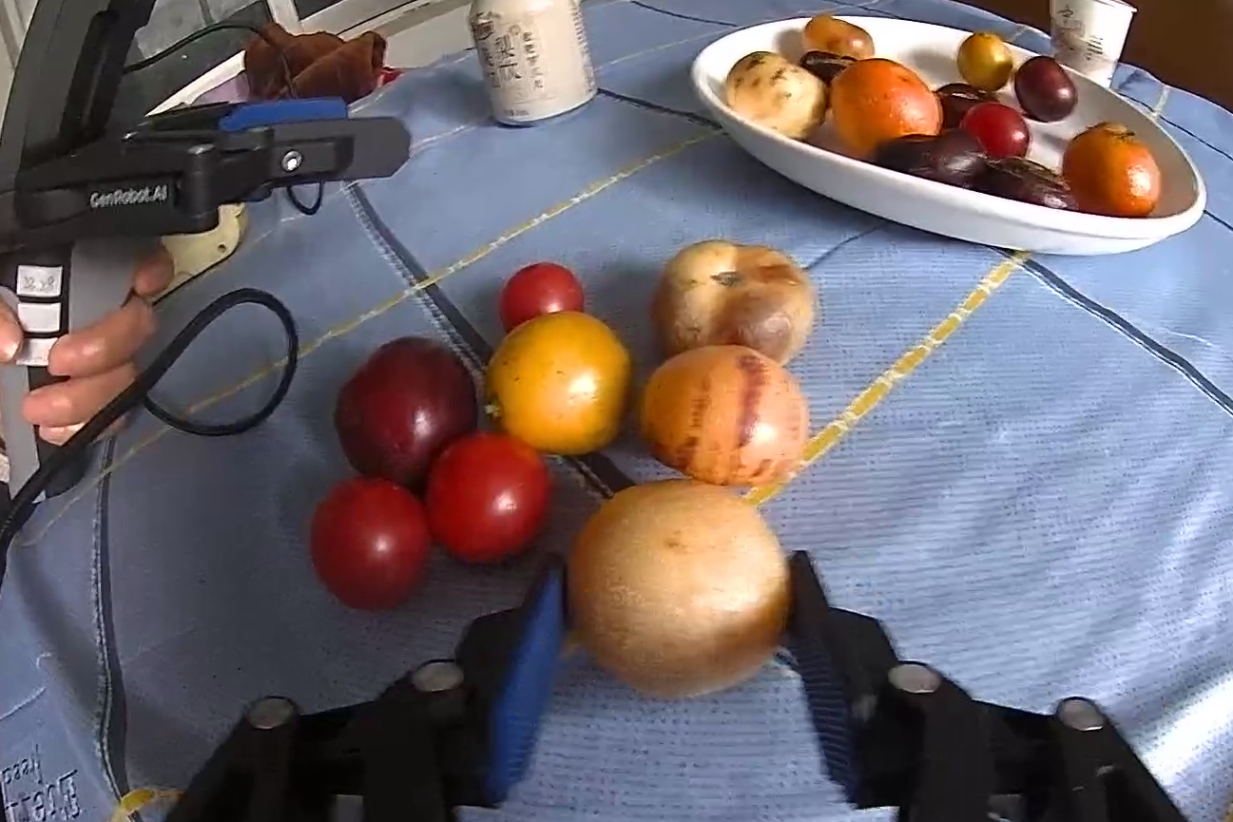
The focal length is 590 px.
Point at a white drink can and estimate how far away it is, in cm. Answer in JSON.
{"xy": [524, 17], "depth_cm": 25.1}
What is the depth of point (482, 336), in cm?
19.2
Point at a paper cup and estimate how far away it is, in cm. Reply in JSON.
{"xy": [1089, 22], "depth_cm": 27.7}
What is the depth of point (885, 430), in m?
0.152
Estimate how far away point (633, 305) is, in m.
0.192
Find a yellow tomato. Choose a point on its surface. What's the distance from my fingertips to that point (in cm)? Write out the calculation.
Where the fingertips would meet: at (683, 580), depth ≈ 12.9 cm
Yellow tomato: at (561, 373), depth ≈ 13.4 cm
Ahead = object depth - fingertip depth = 13.4 - 12.9 = 0.5 cm
Right of the fingertips ≈ -2.8 cm
Down from the fingertips ≈ -4.7 cm
Straight-line distance = √(ahead² + right² + down²) = √(0.5² + (-2.8)² + (-4.7)²) = 5.5 cm
